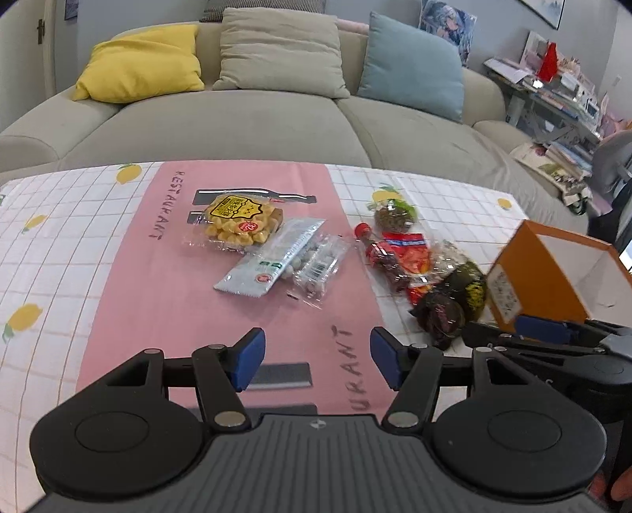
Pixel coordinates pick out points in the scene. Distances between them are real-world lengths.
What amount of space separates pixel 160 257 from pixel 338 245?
201mm

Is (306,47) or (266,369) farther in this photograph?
(306,47)

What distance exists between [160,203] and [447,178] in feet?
1.883

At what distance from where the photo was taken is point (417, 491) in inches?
1.53

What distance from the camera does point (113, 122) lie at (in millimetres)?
563

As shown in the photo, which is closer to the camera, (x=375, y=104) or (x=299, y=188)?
(x=299, y=188)

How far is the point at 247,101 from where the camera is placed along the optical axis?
686mm

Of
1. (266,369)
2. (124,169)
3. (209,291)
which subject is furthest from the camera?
(124,169)

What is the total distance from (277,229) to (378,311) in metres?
0.144

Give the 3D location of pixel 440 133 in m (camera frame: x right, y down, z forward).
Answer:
(0.369, -0.400, 0.780)

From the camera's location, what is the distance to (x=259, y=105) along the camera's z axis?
66.9 centimetres

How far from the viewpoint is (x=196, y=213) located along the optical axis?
1.168 feet

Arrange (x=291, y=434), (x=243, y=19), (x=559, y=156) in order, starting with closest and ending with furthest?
(x=291, y=434), (x=243, y=19), (x=559, y=156)

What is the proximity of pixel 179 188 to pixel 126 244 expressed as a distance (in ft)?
0.427

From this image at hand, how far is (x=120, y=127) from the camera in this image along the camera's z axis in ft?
1.763

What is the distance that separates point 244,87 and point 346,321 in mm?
803

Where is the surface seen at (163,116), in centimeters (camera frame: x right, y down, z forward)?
(-37.9, -36.4, 58.1)

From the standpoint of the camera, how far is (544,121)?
1.113m

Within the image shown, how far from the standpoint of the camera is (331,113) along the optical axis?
740 millimetres

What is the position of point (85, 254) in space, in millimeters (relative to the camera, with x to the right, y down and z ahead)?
(-282, -12, 274)

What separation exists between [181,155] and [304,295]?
377 millimetres

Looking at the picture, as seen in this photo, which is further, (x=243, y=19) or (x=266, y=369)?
(x=243, y=19)

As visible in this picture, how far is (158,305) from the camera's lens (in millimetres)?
254
